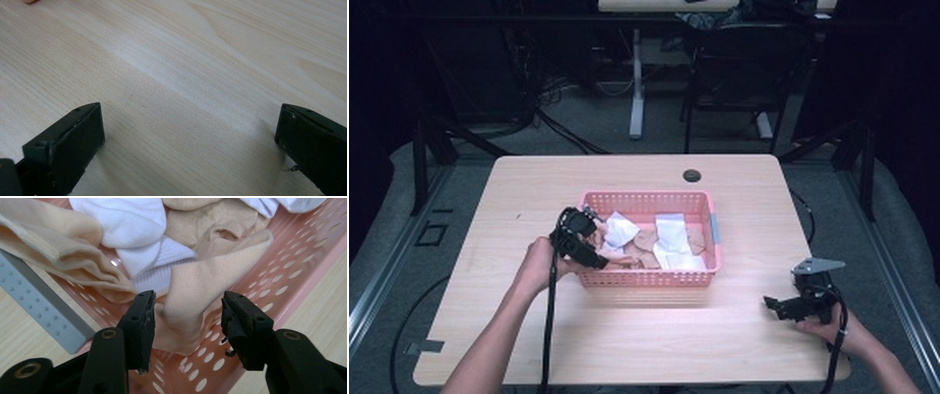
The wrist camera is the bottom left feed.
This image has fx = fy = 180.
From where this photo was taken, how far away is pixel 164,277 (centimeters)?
About 16.1 centimeters.
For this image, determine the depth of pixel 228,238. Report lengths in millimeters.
The depth is 173 millimeters.
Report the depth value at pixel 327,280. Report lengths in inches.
Estimated at 7.7 inches.
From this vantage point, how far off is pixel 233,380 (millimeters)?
Depth: 74 millimeters.
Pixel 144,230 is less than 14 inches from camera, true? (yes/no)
yes
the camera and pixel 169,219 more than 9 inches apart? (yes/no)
no
